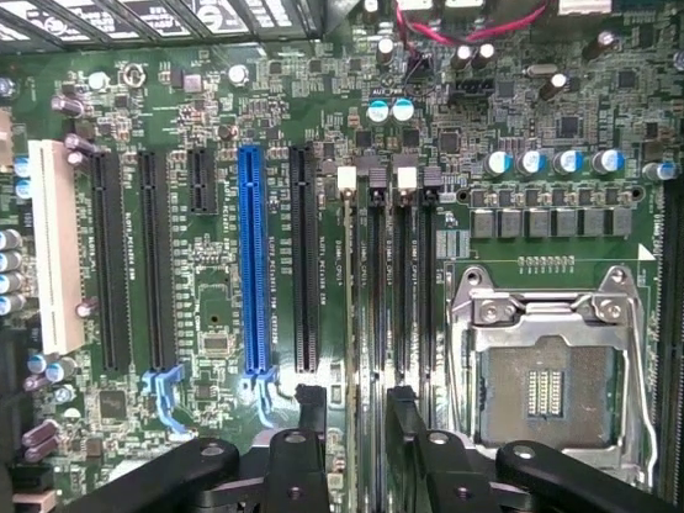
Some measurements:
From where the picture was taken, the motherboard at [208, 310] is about 20 cm away.
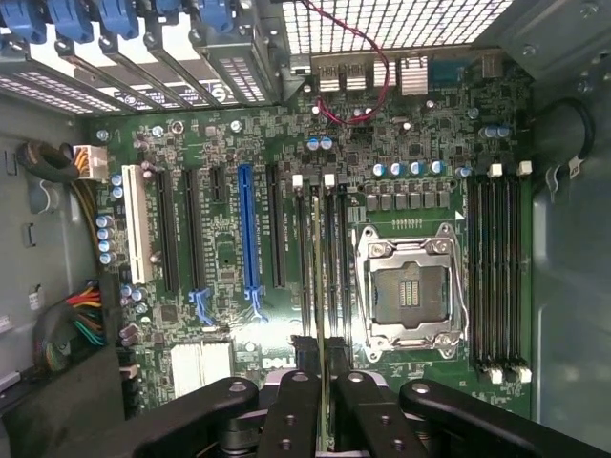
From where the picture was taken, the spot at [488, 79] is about 25 cm away.
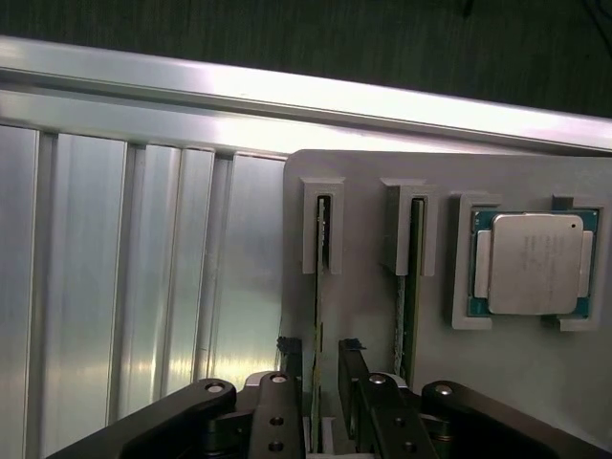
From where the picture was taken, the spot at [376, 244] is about 17 cm away.
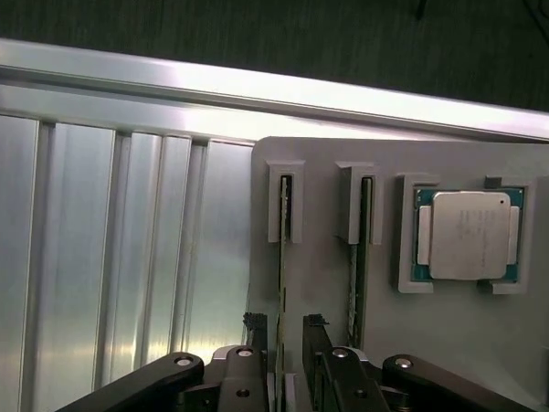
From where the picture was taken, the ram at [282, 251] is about 16 cm away.
